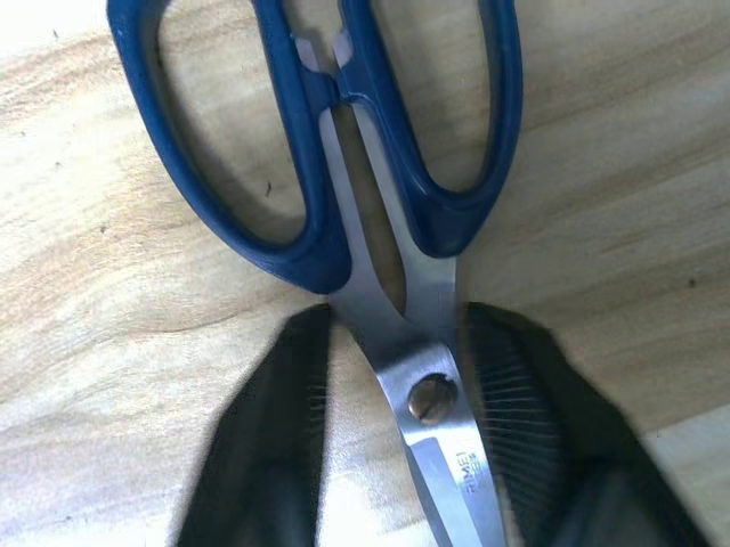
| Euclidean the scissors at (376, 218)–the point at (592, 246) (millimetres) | 52 |
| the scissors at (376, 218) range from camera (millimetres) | 99 |
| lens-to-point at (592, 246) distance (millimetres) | 106 |
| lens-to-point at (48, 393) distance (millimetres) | 106 |
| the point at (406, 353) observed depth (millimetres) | 101 |
